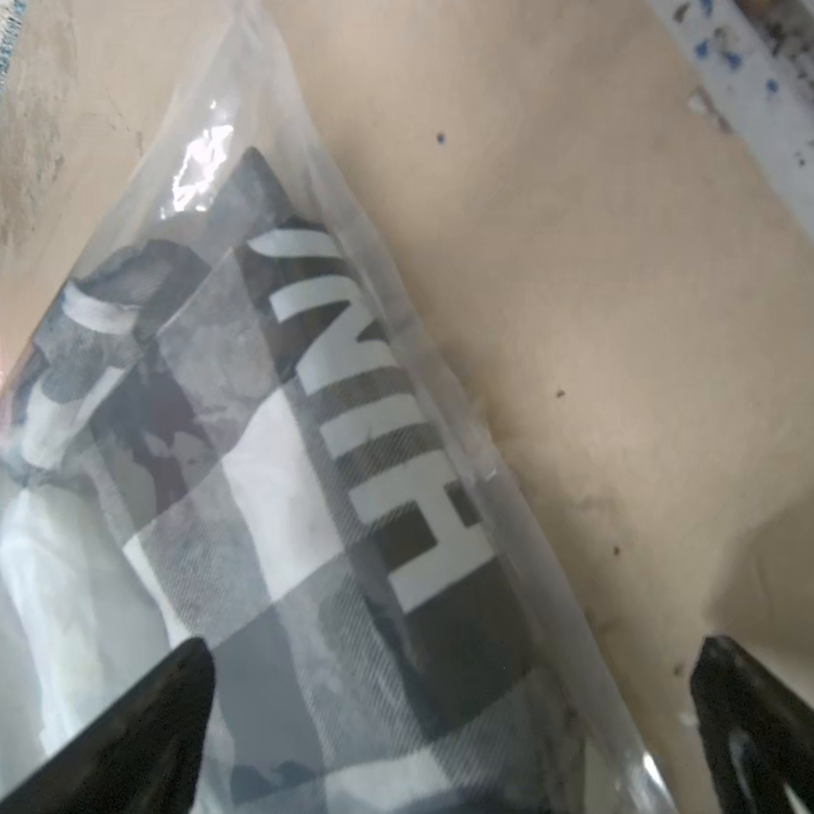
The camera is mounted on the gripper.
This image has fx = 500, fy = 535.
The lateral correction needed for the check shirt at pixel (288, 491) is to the left.
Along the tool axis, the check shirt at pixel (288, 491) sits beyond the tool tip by 1 inch.
